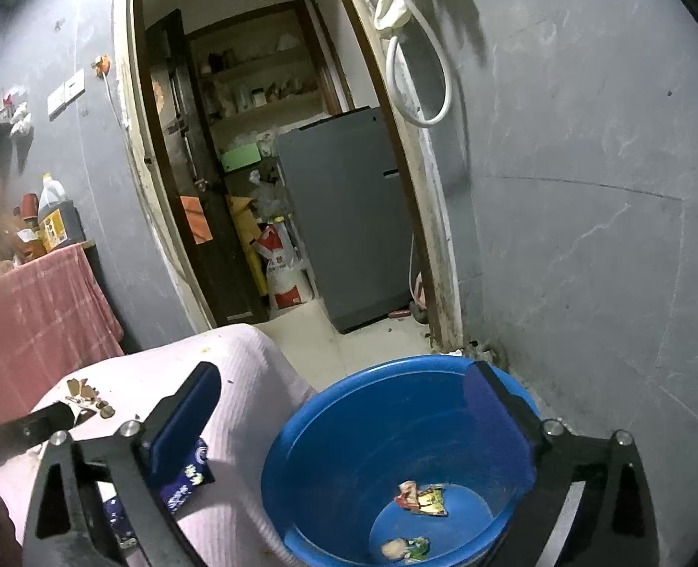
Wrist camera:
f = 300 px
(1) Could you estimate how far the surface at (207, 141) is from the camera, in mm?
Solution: 1321 mm
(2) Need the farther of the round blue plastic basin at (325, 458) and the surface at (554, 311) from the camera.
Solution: the surface at (554, 311)
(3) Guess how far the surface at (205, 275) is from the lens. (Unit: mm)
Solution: 821 mm
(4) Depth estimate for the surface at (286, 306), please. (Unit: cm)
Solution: 169.3 cm
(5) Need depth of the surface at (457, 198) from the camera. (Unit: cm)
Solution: 75.3 cm
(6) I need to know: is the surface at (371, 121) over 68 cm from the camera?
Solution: yep
